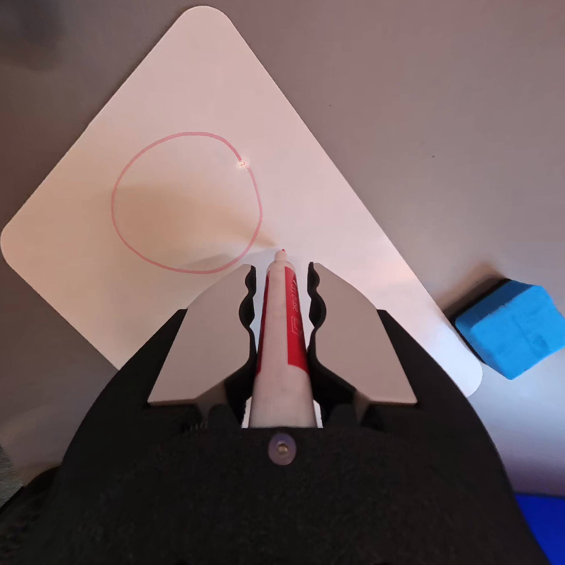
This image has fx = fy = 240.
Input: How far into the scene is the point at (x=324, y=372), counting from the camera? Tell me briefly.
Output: Seen from the camera, the point at (x=324, y=372) lies at a depth of 7.0 centimetres.
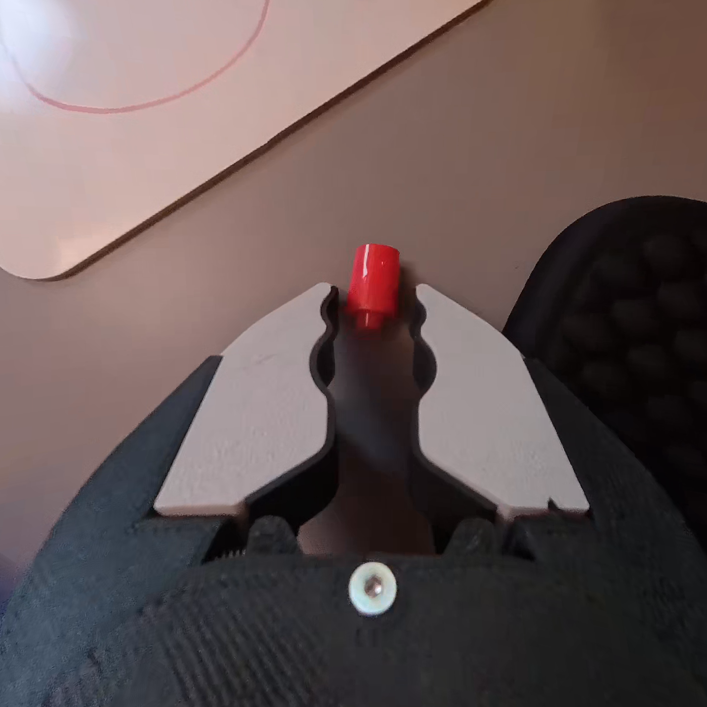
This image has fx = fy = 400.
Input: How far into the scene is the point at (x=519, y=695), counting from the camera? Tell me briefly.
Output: Seen from the camera, the point at (x=519, y=695) lies at a depth of 4.5 centimetres.
